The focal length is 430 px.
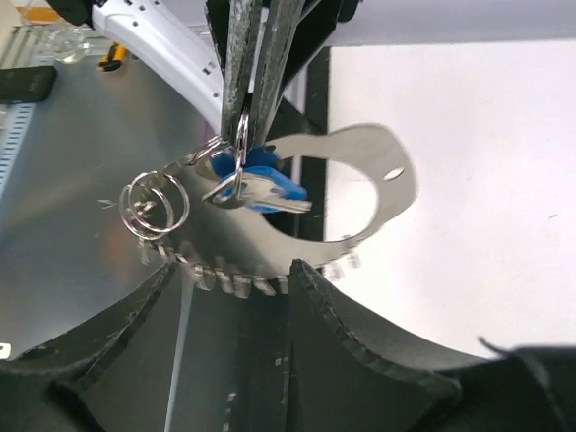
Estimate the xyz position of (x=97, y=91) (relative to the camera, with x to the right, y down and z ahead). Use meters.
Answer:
(-0.326, -0.214, 0.693)

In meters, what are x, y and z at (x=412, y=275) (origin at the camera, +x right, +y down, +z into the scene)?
(0.147, 0.071, 0.530)

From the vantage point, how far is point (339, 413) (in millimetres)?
78

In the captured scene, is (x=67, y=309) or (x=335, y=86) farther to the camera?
(x=335, y=86)

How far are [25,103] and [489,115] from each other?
744mm

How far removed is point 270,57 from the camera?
0.405ft

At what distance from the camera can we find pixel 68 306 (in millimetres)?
532

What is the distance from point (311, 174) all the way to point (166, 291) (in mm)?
499

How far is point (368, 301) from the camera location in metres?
0.518

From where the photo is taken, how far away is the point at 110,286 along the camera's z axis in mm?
541

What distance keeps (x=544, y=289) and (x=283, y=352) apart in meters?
0.307

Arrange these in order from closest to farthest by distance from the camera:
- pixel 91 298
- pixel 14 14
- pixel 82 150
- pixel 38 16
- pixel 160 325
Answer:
pixel 160 325 → pixel 91 298 → pixel 82 150 → pixel 38 16 → pixel 14 14

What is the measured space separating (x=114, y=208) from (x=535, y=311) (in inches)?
21.51

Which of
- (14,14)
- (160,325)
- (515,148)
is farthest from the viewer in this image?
(14,14)

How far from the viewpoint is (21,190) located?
61.7 cm

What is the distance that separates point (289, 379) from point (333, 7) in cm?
41.3

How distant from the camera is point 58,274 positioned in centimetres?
55.3

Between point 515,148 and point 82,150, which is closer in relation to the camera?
point 515,148

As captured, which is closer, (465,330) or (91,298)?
(465,330)

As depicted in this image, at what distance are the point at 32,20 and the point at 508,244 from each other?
1261 millimetres

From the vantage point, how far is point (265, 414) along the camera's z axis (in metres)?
0.469

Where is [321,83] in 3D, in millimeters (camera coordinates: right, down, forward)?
(49, -206, 671)

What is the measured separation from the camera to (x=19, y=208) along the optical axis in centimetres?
60.3
